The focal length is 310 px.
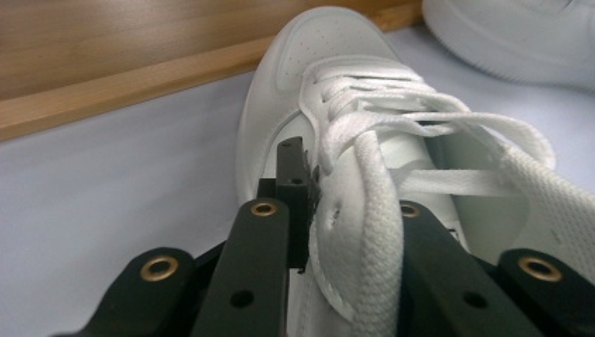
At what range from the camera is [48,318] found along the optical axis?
12.7 cm

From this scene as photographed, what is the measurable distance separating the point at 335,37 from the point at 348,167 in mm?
109

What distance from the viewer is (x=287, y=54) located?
164mm

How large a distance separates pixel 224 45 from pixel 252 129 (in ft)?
0.362

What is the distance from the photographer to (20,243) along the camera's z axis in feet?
0.458

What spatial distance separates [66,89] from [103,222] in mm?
90

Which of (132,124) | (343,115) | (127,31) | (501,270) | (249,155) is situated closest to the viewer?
(501,270)

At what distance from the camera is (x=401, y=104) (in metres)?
0.112

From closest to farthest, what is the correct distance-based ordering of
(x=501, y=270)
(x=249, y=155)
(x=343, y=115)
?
(x=501, y=270), (x=343, y=115), (x=249, y=155)

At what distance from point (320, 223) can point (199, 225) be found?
9.3 centimetres

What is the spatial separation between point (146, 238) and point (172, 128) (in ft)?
0.226

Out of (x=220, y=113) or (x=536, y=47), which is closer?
(x=220, y=113)

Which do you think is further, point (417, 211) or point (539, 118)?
point (539, 118)

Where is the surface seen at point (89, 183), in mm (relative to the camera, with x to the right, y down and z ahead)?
(-109, 8, 160)

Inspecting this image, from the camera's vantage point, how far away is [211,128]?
0.191 meters

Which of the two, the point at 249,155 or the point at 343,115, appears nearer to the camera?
the point at 343,115

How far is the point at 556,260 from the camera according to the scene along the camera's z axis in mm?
61

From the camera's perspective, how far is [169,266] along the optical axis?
0.063 m

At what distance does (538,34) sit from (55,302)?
1.140 ft

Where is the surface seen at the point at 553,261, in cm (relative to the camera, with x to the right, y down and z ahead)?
(5.2, 1.9, 6.1)

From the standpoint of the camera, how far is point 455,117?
99mm

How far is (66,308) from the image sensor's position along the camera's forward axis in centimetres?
12.9

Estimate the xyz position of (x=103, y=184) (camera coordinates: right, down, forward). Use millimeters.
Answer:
(-102, 9, 160)
